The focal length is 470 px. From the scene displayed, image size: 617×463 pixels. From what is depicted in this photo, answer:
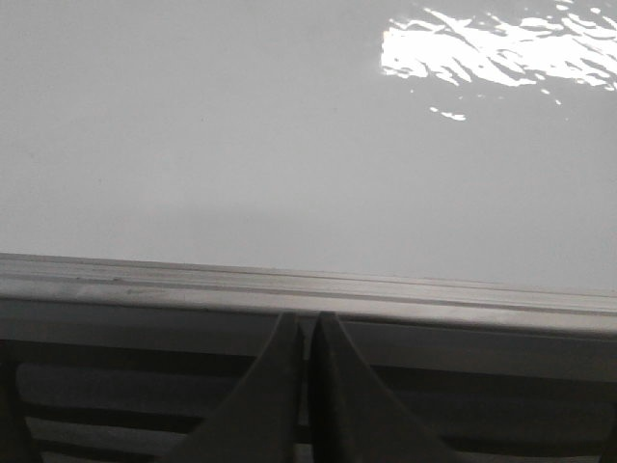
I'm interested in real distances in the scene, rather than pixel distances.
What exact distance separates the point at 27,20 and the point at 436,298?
23.7cm

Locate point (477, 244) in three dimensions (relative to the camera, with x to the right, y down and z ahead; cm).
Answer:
(7.6, 1.5, 21.5)

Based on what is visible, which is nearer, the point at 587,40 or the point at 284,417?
the point at 284,417

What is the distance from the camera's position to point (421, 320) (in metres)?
0.209

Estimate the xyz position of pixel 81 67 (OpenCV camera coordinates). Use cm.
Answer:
(-11.0, -7.0, 23.3)

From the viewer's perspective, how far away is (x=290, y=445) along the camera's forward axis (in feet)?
0.217

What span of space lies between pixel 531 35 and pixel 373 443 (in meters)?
0.219

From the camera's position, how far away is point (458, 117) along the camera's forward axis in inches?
8.75

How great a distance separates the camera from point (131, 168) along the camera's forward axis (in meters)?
0.225

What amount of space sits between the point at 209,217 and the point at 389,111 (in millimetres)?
98

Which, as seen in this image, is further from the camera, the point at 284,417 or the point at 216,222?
the point at 216,222

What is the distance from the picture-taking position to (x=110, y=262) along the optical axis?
0.219 metres

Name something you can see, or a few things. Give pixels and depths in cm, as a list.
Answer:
- ledge [309,290]: 21.4 cm

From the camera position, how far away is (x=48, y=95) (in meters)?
0.231

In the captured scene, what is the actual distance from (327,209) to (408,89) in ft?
0.226

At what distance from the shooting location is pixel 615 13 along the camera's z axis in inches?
8.89

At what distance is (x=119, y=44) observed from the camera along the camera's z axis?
0.765 feet
